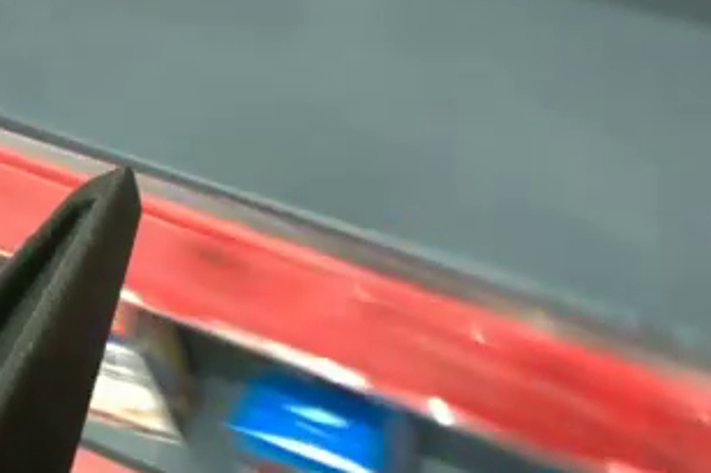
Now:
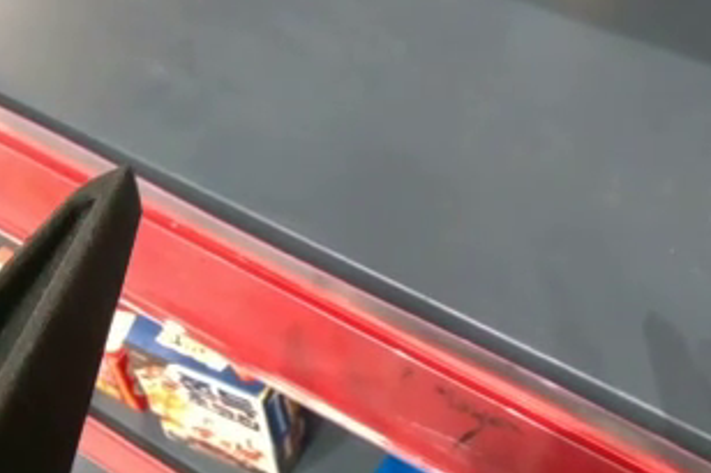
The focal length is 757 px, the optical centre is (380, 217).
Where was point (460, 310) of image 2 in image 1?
[212, 177]
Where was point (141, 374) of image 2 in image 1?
hidden
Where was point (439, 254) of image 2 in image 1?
[197, 135]
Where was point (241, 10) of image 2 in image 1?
out of view
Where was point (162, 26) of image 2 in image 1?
out of view
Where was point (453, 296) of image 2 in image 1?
[207, 167]
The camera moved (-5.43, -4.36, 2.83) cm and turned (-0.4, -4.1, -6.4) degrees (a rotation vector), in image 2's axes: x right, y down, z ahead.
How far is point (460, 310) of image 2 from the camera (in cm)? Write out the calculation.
Same point in image 1: (212, 177)
Lens distortion: small
Without the rotation = (212, 177) rotated by (0.4, 4.1, 6.4) degrees = (274, 157)
Disparity in x = 274 - 460 = -186 px
Pixels from centre = 274 - 380 = -106 px
Depth = (focal length * move right - pixels from centre * move ahead) / disparity = (757 * (-5.43) - (-106) * 2.83) / (-186) = (-4110.51 - (-299.98)) / (-186) = -3810.53 / (-186) = 20.5 cm
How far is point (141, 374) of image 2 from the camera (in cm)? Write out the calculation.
Same point in image 1: hidden, so can't triangulate
Depth by eye ≈ 50.1 cm
